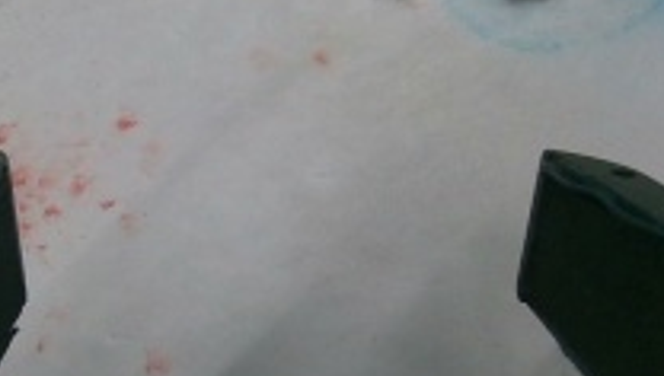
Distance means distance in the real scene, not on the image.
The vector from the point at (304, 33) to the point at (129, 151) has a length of 5 cm.
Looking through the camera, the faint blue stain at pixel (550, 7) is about 15 cm away.
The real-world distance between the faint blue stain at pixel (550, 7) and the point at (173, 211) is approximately 9 cm.
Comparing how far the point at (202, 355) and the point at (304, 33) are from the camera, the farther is the point at (304, 33).
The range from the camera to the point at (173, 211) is 14 cm.
